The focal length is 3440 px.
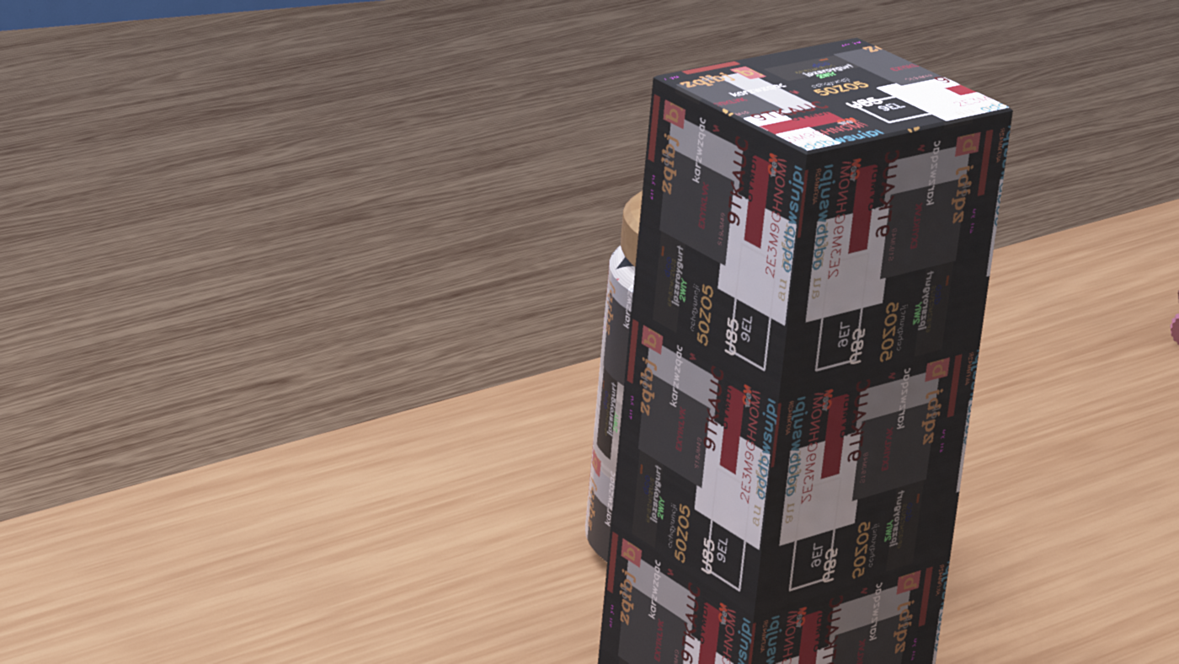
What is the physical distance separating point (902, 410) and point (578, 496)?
0.712ft

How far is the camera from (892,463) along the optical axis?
1.00 meters

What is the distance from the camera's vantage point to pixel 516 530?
1.16 meters

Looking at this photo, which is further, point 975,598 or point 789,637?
point 975,598

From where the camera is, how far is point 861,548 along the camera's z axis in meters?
1.00

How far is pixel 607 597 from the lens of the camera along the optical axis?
3.409ft

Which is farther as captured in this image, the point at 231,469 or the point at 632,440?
the point at 231,469

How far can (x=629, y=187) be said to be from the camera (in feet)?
10.62

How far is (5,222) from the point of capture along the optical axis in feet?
9.96

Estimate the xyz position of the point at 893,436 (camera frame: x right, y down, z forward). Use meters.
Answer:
(0.088, 0.030, 0.993)

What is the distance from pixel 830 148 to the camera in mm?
932

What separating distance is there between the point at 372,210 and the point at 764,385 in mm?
2189

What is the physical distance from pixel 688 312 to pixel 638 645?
0.368 feet

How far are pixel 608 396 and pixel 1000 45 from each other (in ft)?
8.71

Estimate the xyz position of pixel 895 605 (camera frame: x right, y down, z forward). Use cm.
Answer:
(9.1, 8.1, 102.3)

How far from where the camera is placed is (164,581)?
3.622 ft

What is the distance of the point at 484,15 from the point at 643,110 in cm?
30.4

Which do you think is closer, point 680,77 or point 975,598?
point 680,77

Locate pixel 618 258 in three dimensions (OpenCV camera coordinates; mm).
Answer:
(9, -24, 1107)

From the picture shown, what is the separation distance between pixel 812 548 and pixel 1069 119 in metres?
2.57

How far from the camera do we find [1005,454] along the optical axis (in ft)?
4.08
